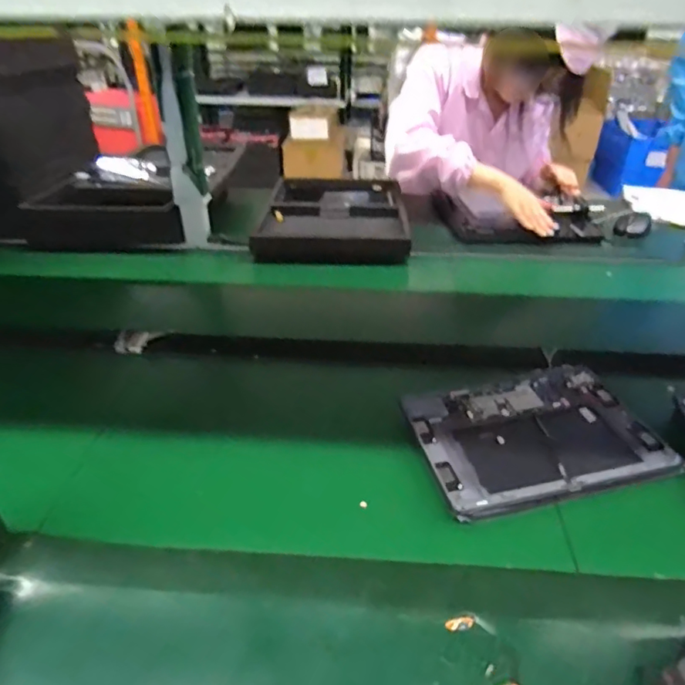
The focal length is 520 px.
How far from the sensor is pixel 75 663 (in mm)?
395

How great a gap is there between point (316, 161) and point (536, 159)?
5.386 feet

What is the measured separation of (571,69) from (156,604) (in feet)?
3.747

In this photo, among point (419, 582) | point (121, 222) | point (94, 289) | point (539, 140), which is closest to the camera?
point (419, 582)

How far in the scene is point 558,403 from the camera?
608mm

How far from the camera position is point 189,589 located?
43.9cm

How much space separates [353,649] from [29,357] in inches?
28.97

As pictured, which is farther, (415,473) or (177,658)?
(415,473)

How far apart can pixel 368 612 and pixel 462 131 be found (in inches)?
42.30

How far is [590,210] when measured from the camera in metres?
1.069

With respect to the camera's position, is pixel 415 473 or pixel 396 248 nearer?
pixel 415 473

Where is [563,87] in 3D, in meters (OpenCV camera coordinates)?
(0.452, -0.522, 1.063)

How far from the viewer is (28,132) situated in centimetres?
112.0

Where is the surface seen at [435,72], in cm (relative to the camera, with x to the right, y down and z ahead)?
(20.2, -58.7, 112.8)

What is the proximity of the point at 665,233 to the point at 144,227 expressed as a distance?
3.624ft

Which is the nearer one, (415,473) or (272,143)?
(415,473)

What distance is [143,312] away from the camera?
0.958m

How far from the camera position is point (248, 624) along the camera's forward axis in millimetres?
426

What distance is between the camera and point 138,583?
1.436ft

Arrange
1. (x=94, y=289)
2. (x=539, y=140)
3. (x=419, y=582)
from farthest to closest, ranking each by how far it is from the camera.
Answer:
(x=539, y=140), (x=94, y=289), (x=419, y=582)

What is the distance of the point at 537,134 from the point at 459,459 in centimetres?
102.1

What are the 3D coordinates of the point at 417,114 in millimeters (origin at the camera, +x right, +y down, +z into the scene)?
(170, -516, 1175)

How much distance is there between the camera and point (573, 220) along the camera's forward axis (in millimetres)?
1077
